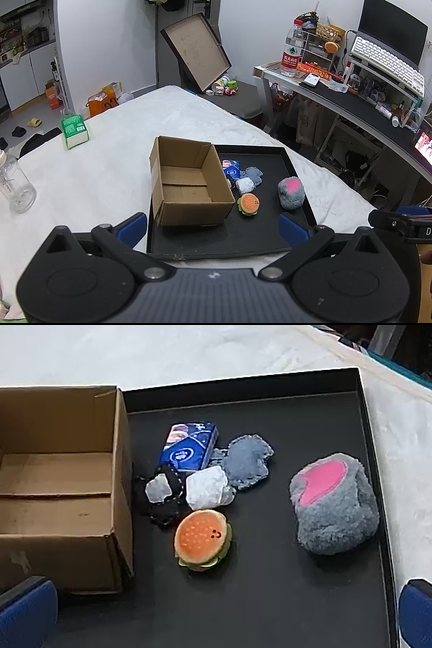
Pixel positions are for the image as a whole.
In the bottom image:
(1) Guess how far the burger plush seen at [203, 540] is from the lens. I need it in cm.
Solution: 43.7 cm
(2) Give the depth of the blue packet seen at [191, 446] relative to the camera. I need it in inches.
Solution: 20.7 in
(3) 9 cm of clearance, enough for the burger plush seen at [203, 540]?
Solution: Yes
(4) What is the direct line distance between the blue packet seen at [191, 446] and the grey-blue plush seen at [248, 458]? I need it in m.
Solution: 0.060 m
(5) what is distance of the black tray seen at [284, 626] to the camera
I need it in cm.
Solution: 39.7 cm
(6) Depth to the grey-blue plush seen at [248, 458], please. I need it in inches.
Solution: 19.9 in
